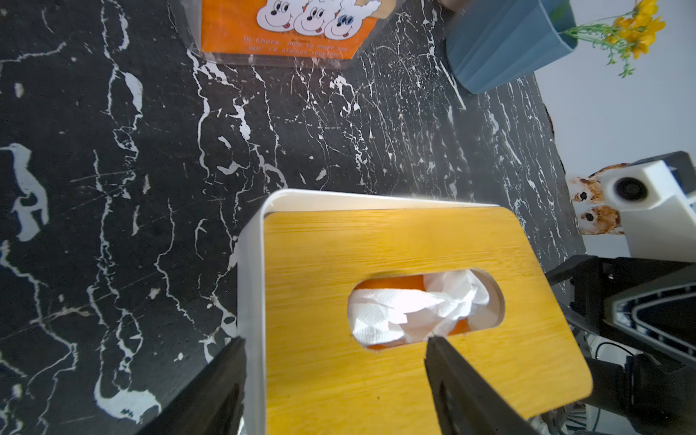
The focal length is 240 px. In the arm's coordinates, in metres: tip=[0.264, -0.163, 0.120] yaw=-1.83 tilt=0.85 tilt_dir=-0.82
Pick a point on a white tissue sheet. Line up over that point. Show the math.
White tissue sheet: pixel (390, 314)
Where the gripper would land: (308, 333)
Gap right in the picture ~ 0.052 m
Gap up in the picture ~ 0.004 m
Picture right, in the arm's axes = (cos(yaw), sin(yaw)) = (cos(-1.83), sin(-1.83)) = (-0.256, -0.967)
Picture up, in the arm's axes = (-sin(yaw), cos(yaw)) = (0.967, -0.256)
Move = gap right * picture right + gap up * picture up = 0.052 * (-0.256, -0.967) + 0.004 * (0.967, -0.256) = (-0.009, -0.051) m
Goal = tip + move = (0.264, -0.163) + (-0.009, -0.051) = (0.255, -0.214) m
Length of the move = sqrt((-0.009)**2 + (-0.051)**2) = 0.052 m
Lined up before the move (within 0.02 m)? 0.052 >= 0.02, so no
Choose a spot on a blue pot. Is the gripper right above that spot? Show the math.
Blue pot: pixel (504, 40)
Where the gripper would land: (308, 333)
Gap right in the picture ~ 0.257 m
Gap up in the picture ~ 0.296 m
Picture right, in the arm's axes = (cos(yaw), sin(yaw)) = (cos(-1.83), sin(-1.83)) = (-0.256, -0.967)
Picture up, in the arm's axes = (-sin(yaw), cos(yaw)) = (0.967, -0.256)
Move = gap right * picture right + gap up * picture up = 0.257 * (-0.256, -0.967) + 0.296 * (0.967, -0.256) = (0.220, -0.324) m
Goal = tip + move = (0.264, -0.163) + (0.220, -0.324) = (0.484, -0.487) m
Length of the move = sqrt(0.220**2 + (-0.324)**2) = 0.392 m
Lined up (within 0.02 m)? 0.392 >= 0.02, so no
